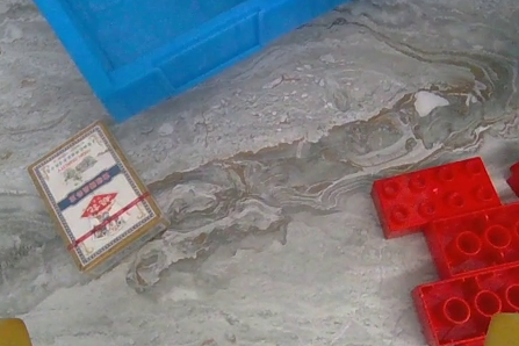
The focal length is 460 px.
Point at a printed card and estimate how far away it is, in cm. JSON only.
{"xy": [94, 194], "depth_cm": 28.9}
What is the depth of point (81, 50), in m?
0.255
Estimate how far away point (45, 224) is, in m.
0.306
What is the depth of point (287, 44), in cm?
33.7
